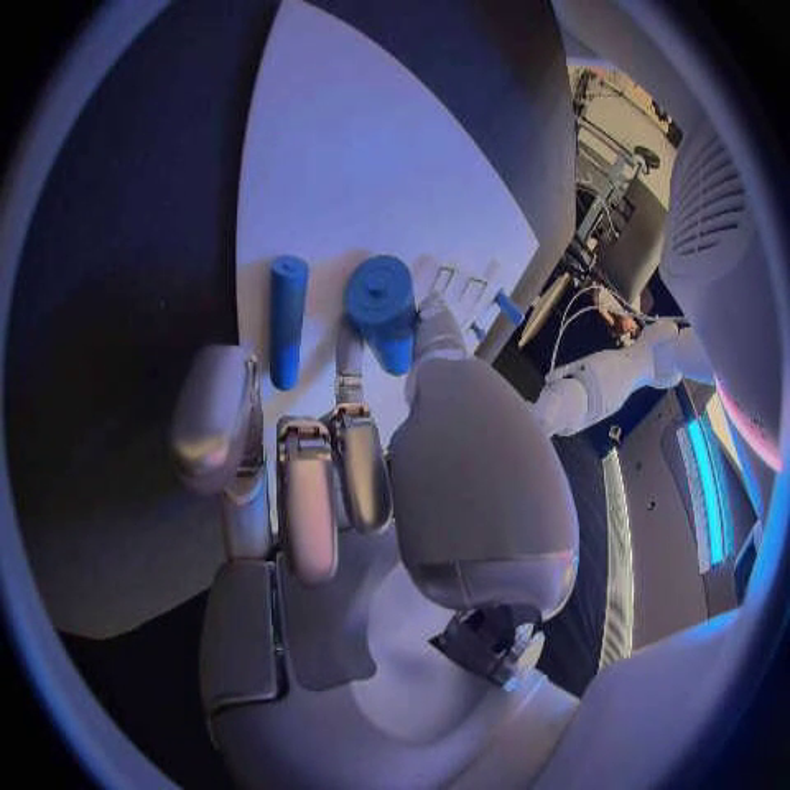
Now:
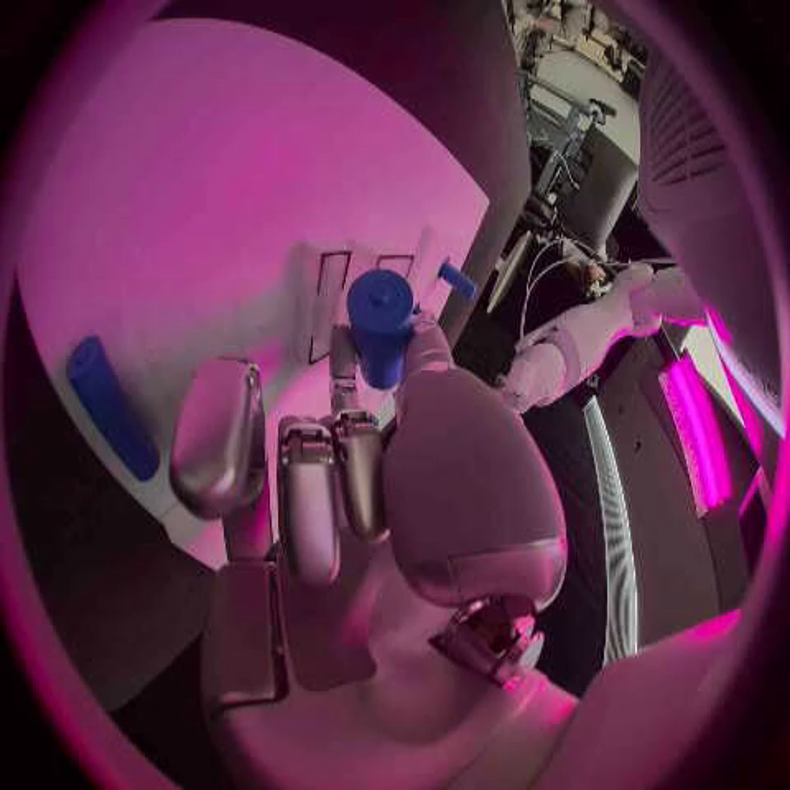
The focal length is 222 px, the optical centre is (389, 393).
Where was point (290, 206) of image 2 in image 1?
[425, 224]
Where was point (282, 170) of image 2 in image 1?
[428, 199]
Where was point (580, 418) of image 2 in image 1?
[598, 469]
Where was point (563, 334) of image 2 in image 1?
[589, 374]
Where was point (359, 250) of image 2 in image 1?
[458, 268]
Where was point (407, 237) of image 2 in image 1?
[480, 264]
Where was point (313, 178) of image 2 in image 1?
[441, 210]
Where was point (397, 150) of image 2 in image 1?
[488, 200]
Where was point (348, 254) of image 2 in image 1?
[452, 268]
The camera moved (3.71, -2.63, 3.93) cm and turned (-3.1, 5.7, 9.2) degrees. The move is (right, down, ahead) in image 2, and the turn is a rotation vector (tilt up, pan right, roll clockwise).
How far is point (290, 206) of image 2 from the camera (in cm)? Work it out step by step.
Match in image 1: (425, 224)
Lens distortion: too large to triangulate
Estimated depth ≈ 7.3 cm
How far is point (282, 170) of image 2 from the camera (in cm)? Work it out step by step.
Match in image 1: (428, 199)
Lens distortion: too large to triangulate
Estimated depth ≈ 6.2 cm
